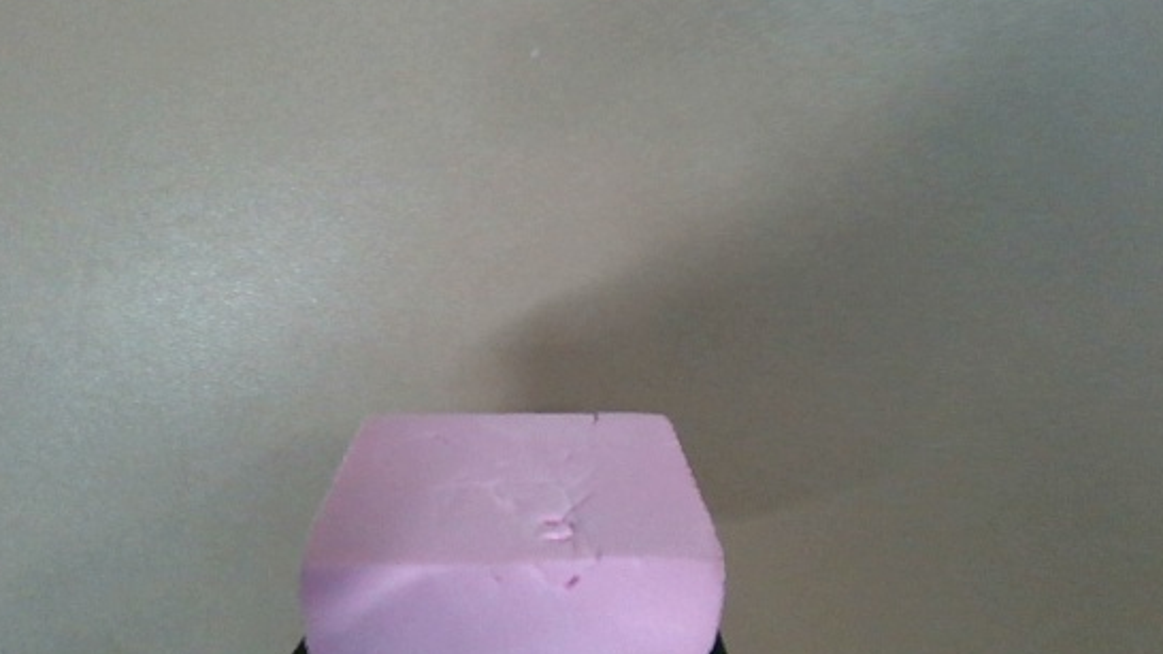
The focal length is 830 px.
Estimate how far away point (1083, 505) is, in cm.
23.9
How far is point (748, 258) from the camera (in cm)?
22.1
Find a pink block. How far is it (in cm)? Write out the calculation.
Pixel: (514, 571)
Endpoints: (307, 633), (714, 633)
Size in the image = 714 − 307 = 407 px
Real size ≈ 6.2 cm
Depth = focal length × real size / size in the image = 830 × 6.2 / 407 = 12.6 cm
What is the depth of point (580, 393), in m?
0.229
